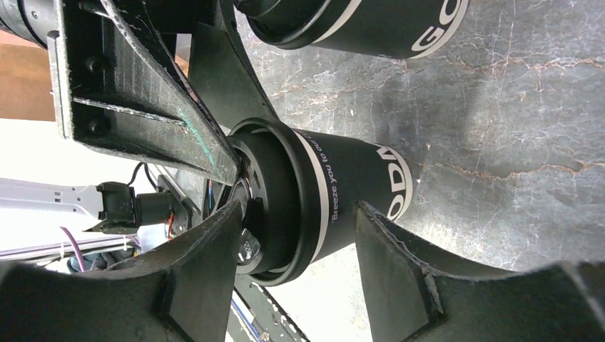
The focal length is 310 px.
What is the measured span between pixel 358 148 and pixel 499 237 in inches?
3.68

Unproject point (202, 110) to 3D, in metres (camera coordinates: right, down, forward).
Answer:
(-0.045, -0.029, 0.142)

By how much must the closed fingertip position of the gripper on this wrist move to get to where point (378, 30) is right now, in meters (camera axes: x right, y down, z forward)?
(0.039, -0.086, 0.000)

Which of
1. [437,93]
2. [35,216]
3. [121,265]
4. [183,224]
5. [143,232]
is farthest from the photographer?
[143,232]

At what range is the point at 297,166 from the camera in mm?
136

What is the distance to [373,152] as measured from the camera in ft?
0.61

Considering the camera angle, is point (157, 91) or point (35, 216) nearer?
point (157, 91)

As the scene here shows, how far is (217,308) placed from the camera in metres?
0.10

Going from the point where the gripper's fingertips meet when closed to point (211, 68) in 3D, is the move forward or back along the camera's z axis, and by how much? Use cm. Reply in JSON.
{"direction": "forward", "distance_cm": 4.9}

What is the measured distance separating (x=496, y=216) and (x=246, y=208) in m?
0.14

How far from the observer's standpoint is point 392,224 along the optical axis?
4.32 inches

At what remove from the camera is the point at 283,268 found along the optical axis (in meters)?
0.14

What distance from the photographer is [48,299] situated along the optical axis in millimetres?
39

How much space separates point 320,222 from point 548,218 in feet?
0.39

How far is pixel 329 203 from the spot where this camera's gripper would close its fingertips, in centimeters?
1.7

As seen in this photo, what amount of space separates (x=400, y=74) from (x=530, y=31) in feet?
0.25

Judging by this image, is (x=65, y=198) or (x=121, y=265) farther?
(x=65, y=198)

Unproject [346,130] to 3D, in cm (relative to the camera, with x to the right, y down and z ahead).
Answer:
(3.8, -3.5, 25.9)

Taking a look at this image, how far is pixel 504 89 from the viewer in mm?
168

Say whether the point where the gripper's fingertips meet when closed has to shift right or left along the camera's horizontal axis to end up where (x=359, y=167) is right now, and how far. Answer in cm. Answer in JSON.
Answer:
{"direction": "right", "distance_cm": 3.3}

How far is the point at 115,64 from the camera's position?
142 millimetres

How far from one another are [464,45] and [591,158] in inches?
3.49

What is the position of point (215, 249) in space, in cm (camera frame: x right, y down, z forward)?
(-2.8, 2.5, 10.0)

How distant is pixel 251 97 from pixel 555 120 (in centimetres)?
16.6

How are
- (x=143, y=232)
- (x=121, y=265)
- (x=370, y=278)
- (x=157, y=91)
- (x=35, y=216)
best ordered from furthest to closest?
(x=143, y=232)
(x=35, y=216)
(x=157, y=91)
(x=370, y=278)
(x=121, y=265)

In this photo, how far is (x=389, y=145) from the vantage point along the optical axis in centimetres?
22.7

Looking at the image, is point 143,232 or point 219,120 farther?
point 143,232
